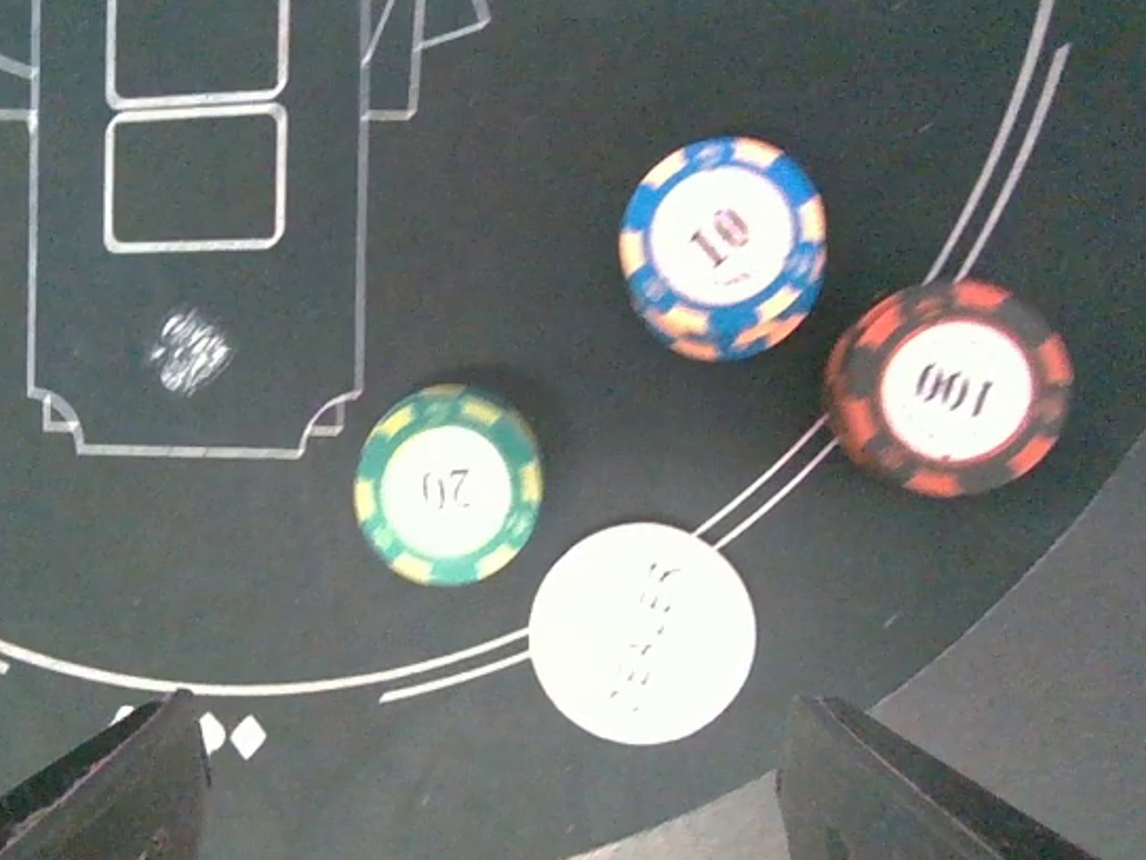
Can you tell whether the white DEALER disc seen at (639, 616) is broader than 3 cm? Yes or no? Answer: Yes
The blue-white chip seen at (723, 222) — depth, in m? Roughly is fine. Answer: About 0.17 m
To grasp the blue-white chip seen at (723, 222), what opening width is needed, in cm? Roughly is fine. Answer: About 4 cm
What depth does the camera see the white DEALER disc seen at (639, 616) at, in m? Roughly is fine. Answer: About 0.18 m
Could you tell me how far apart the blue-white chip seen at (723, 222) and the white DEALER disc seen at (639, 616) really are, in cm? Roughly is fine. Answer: About 8 cm
